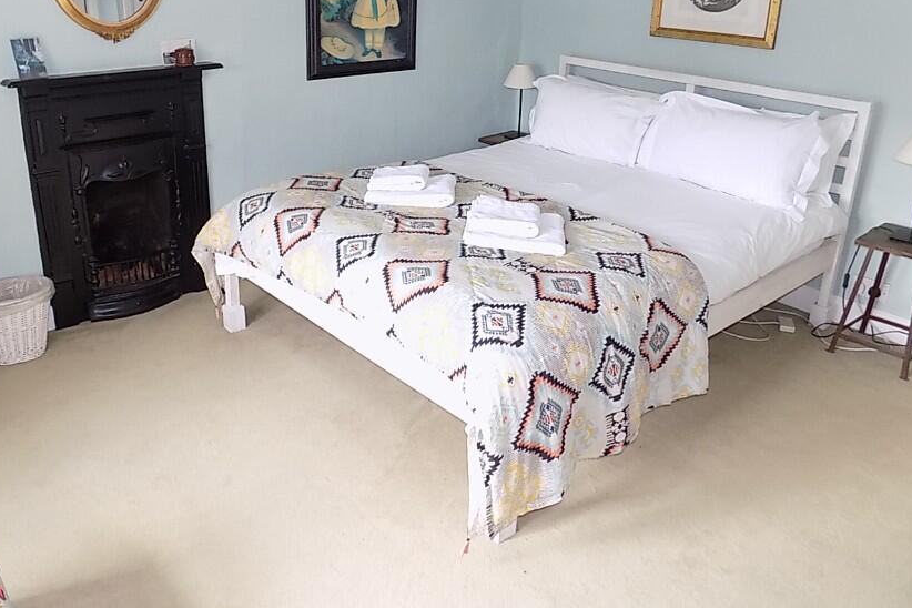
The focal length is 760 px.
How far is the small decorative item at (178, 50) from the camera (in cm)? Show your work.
Edges: (162, 52), (195, 52)
Real size ≈ 13.4 cm
Apparent size = 195 - 162 = 33 px
Distance from the camera = focal length * real size / apparent size = 760 * 13.4 / 33 = 308.6 cm
